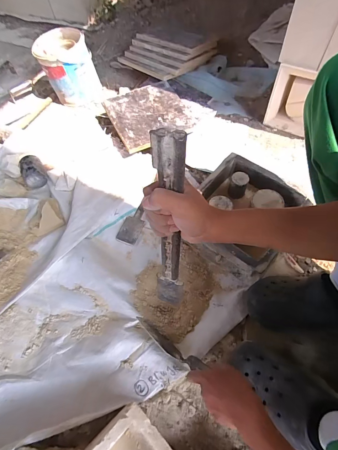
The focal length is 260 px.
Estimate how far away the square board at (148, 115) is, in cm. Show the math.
Edge pixels: (113, 126), (180, 100)
True span ≈ 24.0 cm
Span in pixels = √((180 - 113)² + (126 - 100)²) = 72 px
Distance from the camera = focal length · true span / span in pixels = 260 · 24.0 / 72 = 86.7 cm
